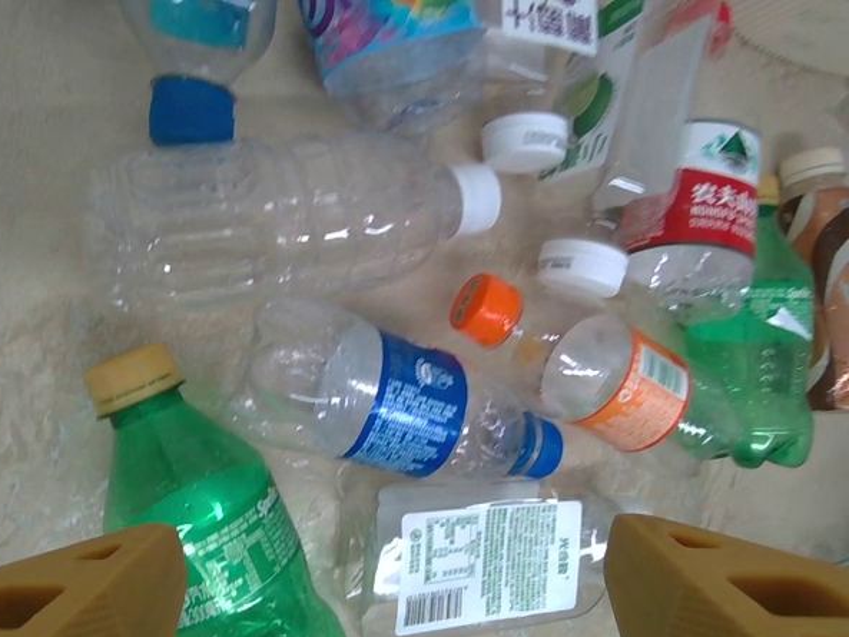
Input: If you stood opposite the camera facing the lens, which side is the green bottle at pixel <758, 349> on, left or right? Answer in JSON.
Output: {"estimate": "left"}
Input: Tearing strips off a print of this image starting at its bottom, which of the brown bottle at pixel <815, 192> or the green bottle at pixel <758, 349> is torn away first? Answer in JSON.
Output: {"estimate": "the green bottle"}
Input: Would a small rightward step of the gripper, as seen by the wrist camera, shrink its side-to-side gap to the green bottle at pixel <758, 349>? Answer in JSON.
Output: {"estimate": "yes"}
